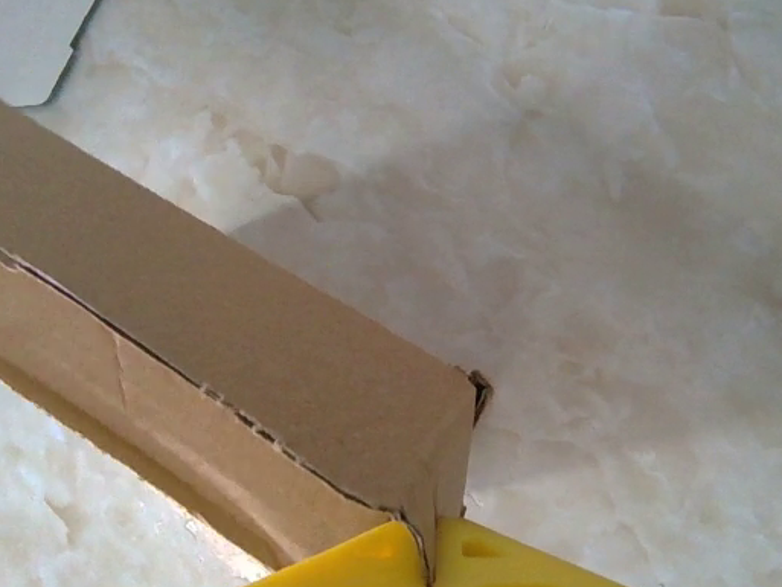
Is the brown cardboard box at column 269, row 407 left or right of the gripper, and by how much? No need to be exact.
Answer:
Left 2cm
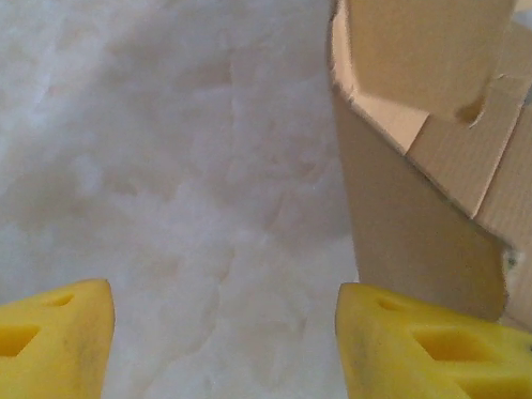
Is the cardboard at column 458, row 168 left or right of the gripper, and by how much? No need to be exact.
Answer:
Right 14cm
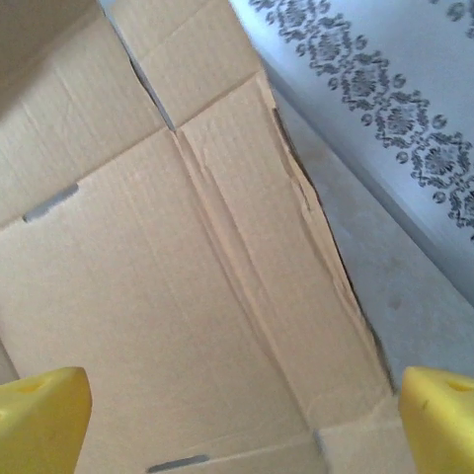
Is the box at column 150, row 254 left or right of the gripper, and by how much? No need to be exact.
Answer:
Left 4cm
